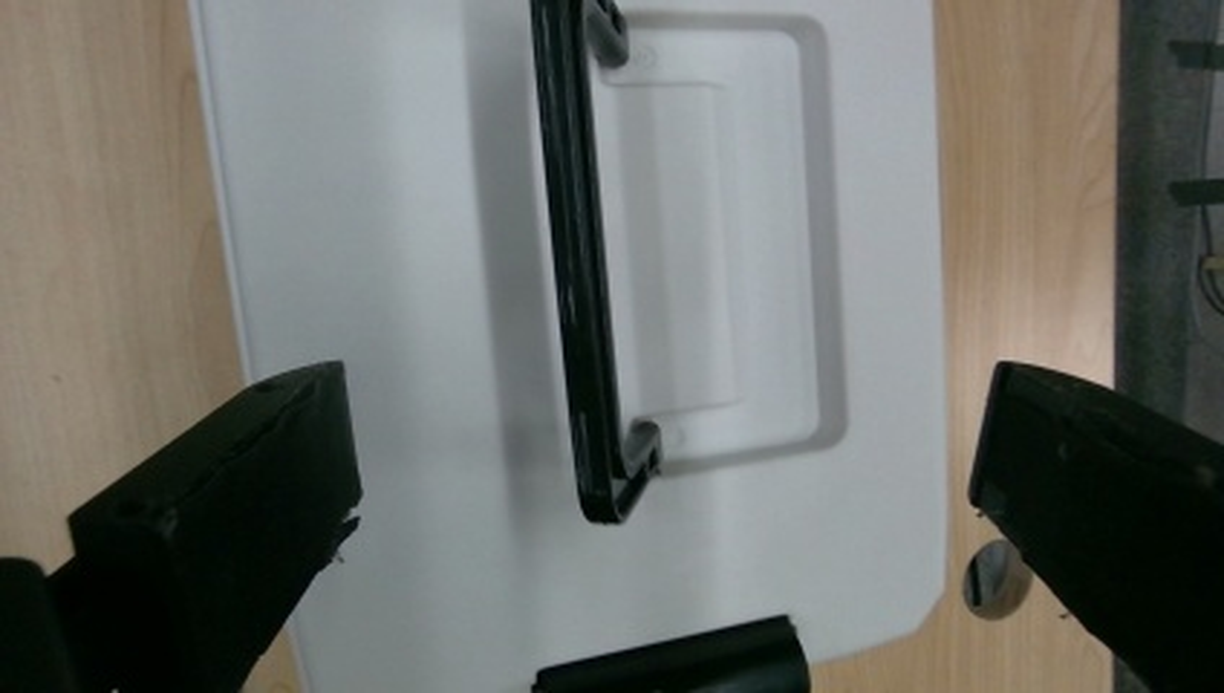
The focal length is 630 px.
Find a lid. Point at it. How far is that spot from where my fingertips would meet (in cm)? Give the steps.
Where the fingertips would meet: pixel (660, 382), depth ≈ 11.2 cm
Lid: pixel (376, 261), depth ≈ 13.5 cm
Forward = object depth - fingertip depth = 13.5 - 11.2 = 2.3 cm
Right of the fingertips ≈ -5.9 cm
Down from the fingertips ≈ -2.5 cm
Distance = sqrt(forward^2 + right^2 + down^2) = sqrt(2.3^2 + (-5.9)^2 + (-2.5)^2) = 6.8 cm
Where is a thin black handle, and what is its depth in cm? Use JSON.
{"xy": [584, 272], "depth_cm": 9.3}
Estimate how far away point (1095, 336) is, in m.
0.36
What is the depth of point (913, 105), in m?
0.16
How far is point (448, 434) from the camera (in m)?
0.14
